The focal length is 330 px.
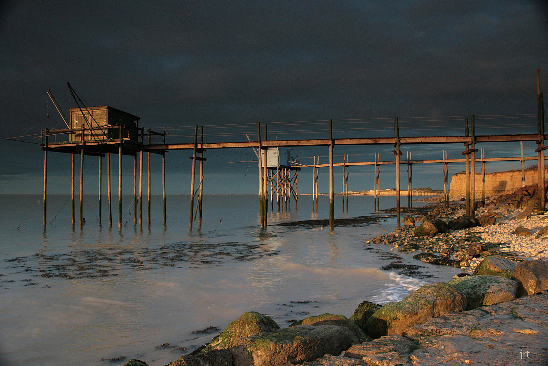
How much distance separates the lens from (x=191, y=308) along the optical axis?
758 cm

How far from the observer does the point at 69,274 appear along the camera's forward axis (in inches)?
440

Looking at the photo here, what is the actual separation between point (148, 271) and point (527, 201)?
23.0 m

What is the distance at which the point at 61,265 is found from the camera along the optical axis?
507 inches

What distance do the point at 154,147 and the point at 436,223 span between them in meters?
17.5

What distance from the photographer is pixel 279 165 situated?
35.4 m

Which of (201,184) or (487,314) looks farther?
(201,184)

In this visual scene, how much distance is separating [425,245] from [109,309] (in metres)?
12.3

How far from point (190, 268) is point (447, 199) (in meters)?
33.5

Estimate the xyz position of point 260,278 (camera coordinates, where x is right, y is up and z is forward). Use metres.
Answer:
(-0.41, -2.97, 10.23)

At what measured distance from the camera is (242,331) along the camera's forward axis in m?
4.62

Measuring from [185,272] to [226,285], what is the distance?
2294 mm

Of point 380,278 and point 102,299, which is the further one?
point 380,278

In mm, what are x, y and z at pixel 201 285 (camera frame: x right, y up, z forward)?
(-2096, -2959, 9562)

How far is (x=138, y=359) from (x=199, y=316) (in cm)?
193

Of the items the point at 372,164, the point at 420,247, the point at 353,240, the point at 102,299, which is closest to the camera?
the point at 102,299

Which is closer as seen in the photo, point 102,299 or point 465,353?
point 465,353

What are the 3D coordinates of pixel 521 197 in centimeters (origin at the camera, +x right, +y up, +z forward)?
(1748, -102, 2331)

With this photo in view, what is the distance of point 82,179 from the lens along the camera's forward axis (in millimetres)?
21984

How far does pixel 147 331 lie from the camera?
20.7ft

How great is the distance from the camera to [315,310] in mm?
7172

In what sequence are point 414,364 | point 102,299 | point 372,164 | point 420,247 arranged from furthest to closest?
point 372,164 → point 420,247 → point 102,299 → point 414,364

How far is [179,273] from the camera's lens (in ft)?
36.1
